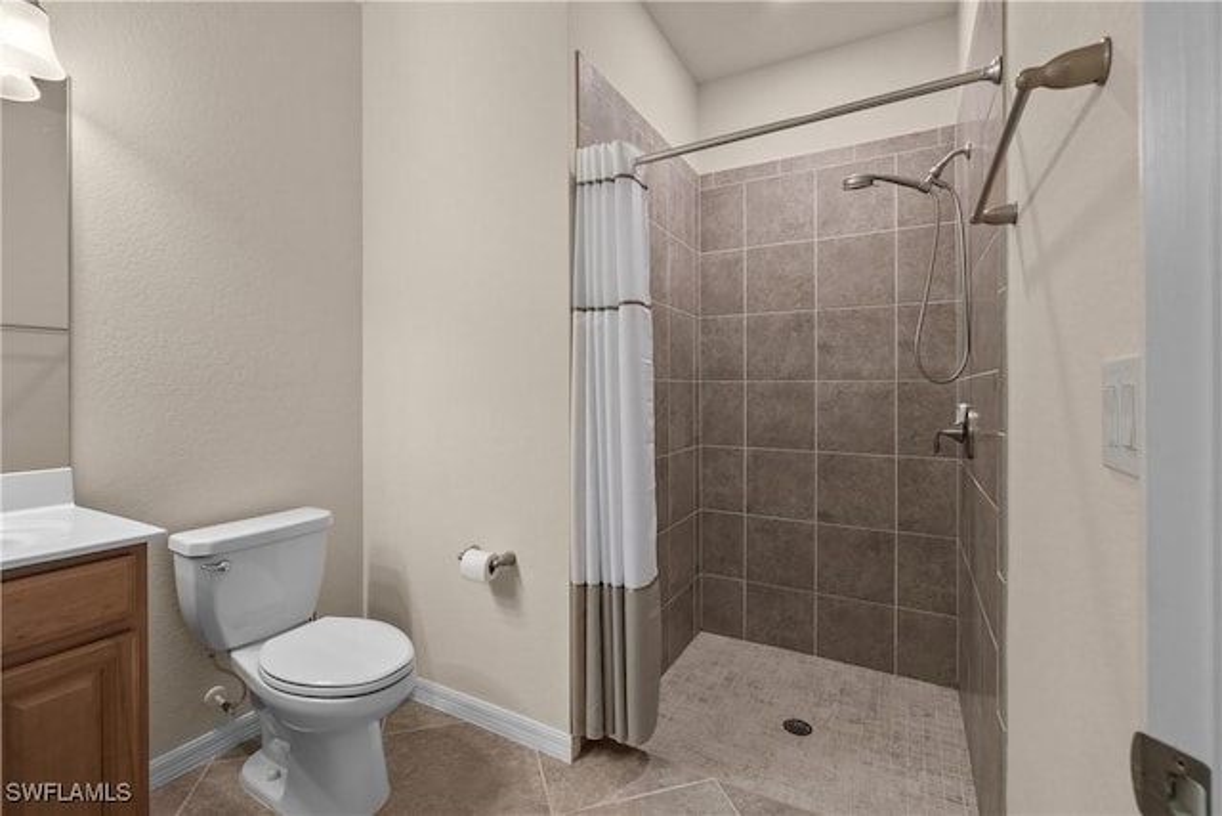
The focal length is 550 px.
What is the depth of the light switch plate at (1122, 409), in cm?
58.8
